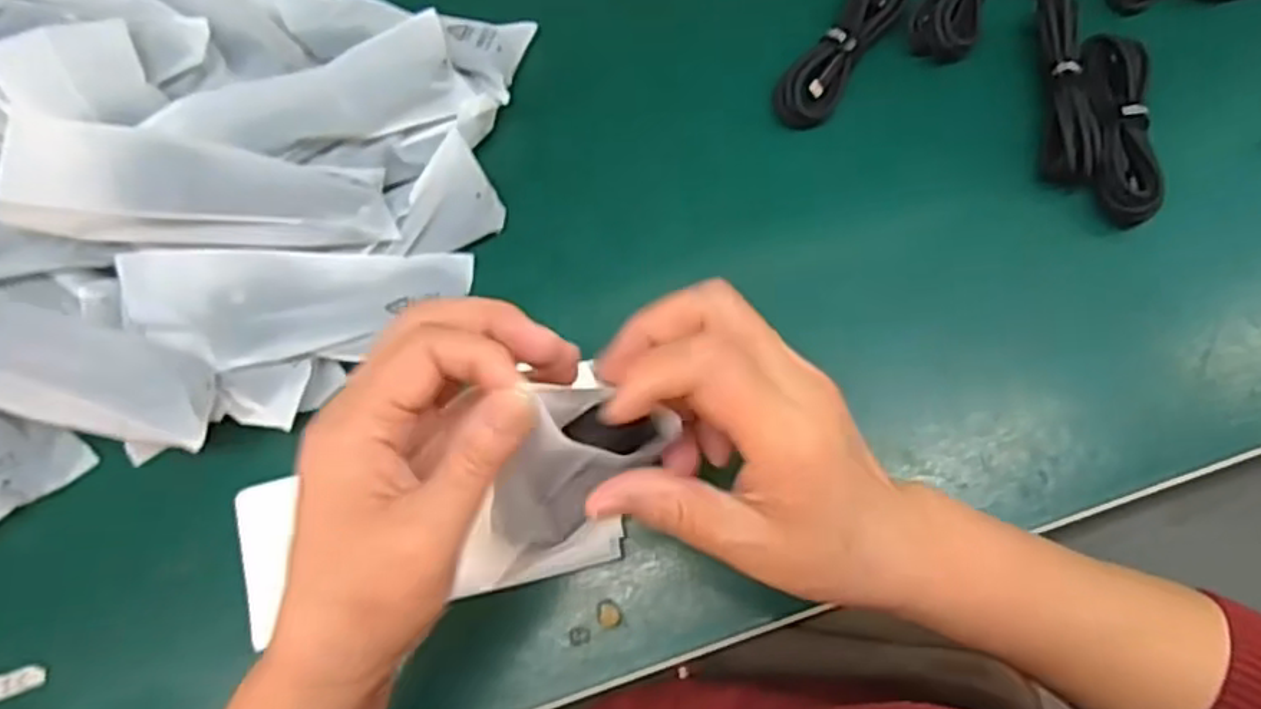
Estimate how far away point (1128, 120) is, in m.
0.45
